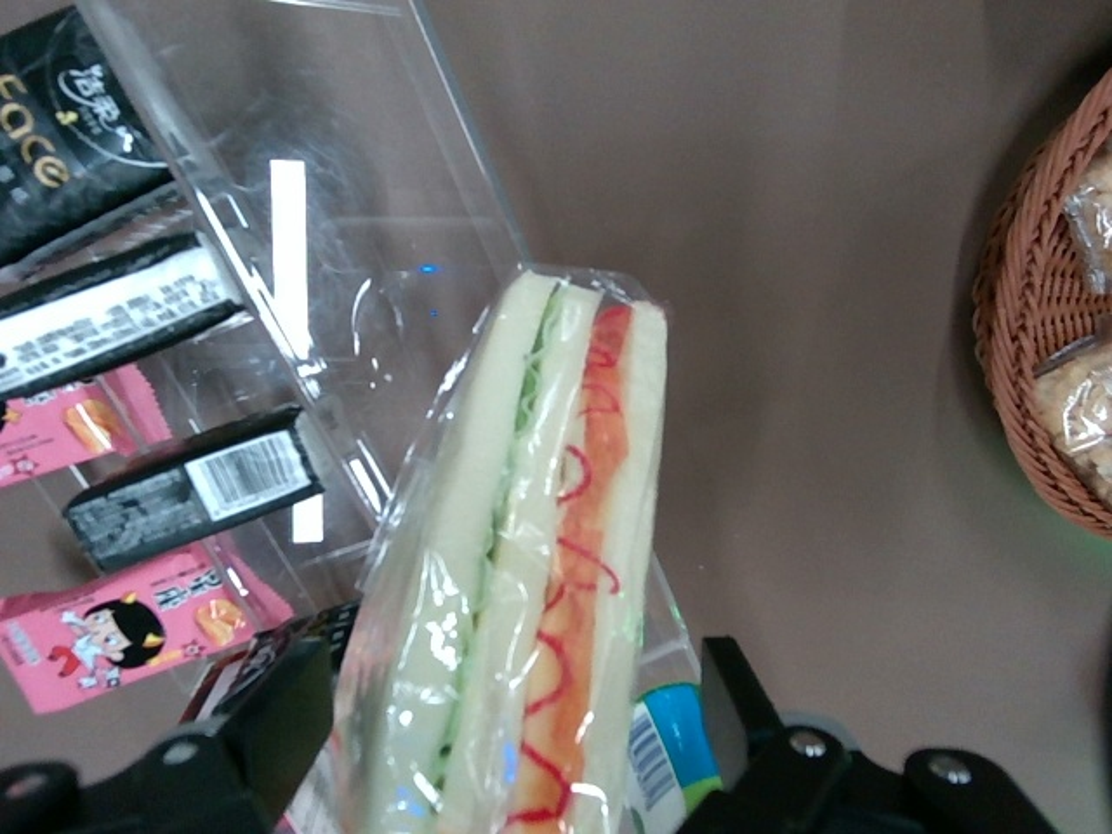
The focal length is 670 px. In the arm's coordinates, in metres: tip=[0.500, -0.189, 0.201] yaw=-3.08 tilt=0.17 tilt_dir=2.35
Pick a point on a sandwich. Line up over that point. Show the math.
Sandwich: pixel (530, 608)
Spot straight below the gripper: (521, 647)
Error right in the picture ≈ 0.002 m
Error up in the picture ≈ 0.019 m
Picture right, in the arm's axes = (cos(yaw), sin(yaw)) = (cos(-3.08), sin(-3.08)) = (-0.998, -0.062)
Picture up, in the arm's axes = (-sin(yaw), cos(yaw)) = (0.062, -0.998)
Move = error right * picture right + error up * picture up = 0.002 * (-0.998, -0.062) + 0.019 * (0.062, -0.998) = (-0.001, -0.019) m
New position = tip + move = (0.500, -0.189) + (-0.001, -0.019) = (0.499, -0.208) m
Distance to move = sqrt((-0.001)^2 + (-0.019)^2) = 0.019 m
Lined up before the move (within 0.02 m)? 0.019 < 0.02, so yes
